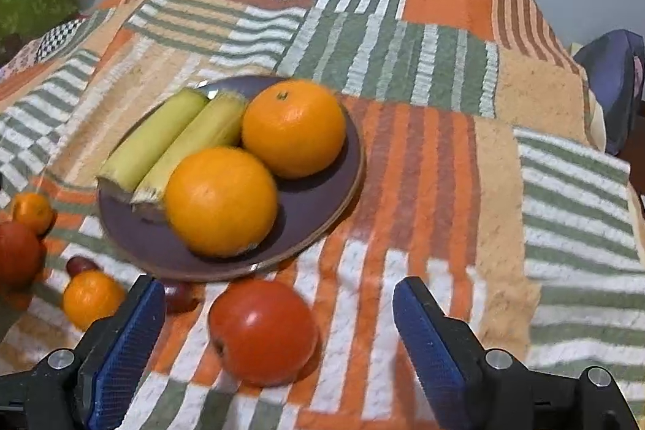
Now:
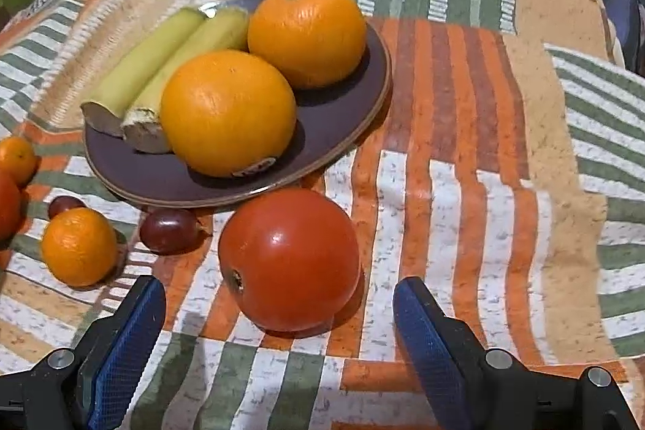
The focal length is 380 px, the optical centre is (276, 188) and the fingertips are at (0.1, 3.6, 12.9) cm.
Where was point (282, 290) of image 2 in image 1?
[254, 354]
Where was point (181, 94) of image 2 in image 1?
[183, 188]
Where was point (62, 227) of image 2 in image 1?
[82, 288]
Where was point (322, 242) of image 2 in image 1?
[283, 324]
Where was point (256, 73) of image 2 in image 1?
[245, 173]
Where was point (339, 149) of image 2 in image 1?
[312, 238]
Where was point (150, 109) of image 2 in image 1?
[156, 189]
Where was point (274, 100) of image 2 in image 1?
[259, 200]
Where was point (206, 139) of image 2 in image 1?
[202, 228]
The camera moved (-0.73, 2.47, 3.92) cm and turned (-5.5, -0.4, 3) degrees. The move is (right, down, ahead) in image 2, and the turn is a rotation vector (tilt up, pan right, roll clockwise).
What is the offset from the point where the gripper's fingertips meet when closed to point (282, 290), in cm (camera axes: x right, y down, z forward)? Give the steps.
Same point in image 1: (254, 354)
Lens distortion: too large to triangulate
Estimated depth ≈ 11.3 cm
Right of the camera = (x - centre x) × depth / focal length = (282 - 276) × 11.3 / 380 = 0.2 cm
Down from the camera = (y - centre y) × depth / focal length = (290 - 188) × 11.3 / 380 = 3.0 cm
From the fingertips = (right, down, depth) - fingertips = (0.2, 3.0, 11.3) - (0.1, 3.6, 12.9) = (0.1, -0.6, -1.6) cm
Between the fingers? yes
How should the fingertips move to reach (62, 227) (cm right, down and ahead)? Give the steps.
Same point in image 1: (82, 288)
Lens distortion: too large to triangulate
Estimated depth ≈ 15.0 cm
Right of the camera ≈ -9.6 cm
Down from the camera ≈ 1.7 cm
From the fingertips = (right, down, depth) - fingertips = (-9.6, 1.7, 15.0) - (0.1, 3.6, 12.9) = (-9.7, -1.9, 2.1) cm
Between the fingers? no
